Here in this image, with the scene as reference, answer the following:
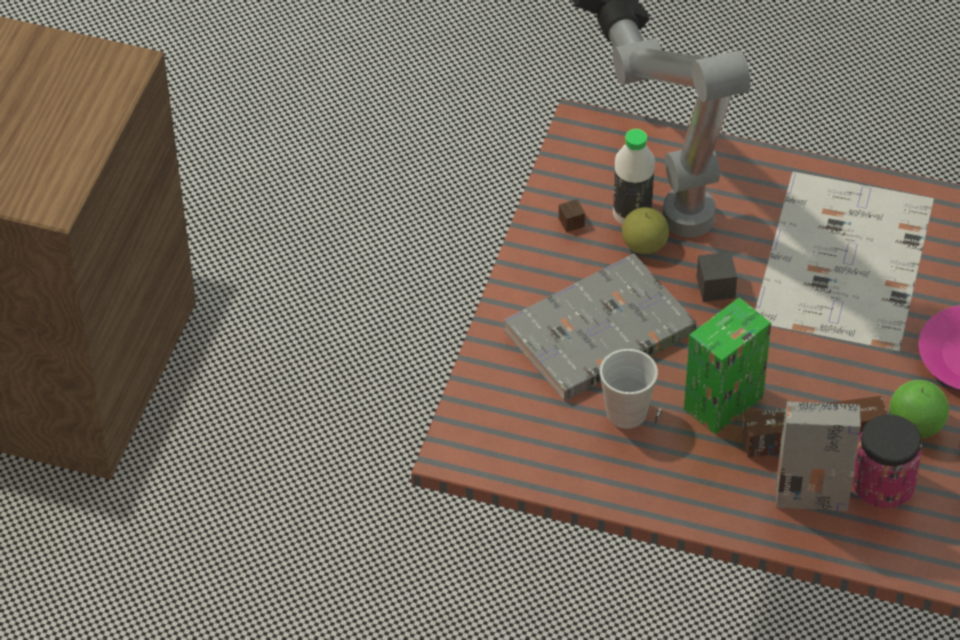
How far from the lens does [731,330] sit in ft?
12.710

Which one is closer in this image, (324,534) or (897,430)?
(897,430)

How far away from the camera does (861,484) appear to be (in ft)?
12.696

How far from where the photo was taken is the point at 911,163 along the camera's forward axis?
215.22 inches

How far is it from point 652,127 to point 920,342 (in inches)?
22.11

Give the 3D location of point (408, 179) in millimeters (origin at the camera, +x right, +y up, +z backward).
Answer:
(-134, 264, -5449)

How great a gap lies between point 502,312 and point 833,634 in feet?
3.371

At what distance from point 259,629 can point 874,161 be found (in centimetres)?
152.8

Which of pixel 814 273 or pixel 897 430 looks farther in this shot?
pixel 814 273

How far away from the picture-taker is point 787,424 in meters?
3.747

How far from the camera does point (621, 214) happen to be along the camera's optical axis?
13.775 feet

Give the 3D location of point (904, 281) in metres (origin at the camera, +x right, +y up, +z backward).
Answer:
(0.607, 0.055, -4.141)

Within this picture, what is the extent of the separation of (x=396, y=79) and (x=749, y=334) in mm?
1887

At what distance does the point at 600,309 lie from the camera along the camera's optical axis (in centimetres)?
408.1

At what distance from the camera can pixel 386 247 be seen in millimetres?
5341

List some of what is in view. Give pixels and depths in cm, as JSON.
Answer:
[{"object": "jar", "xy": [887, 461], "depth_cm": 380.7}, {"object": "box", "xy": [727, 365], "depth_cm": 386.3}]

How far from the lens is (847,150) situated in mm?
5489

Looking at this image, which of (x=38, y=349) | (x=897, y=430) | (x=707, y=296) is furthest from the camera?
(x=38, y=349)
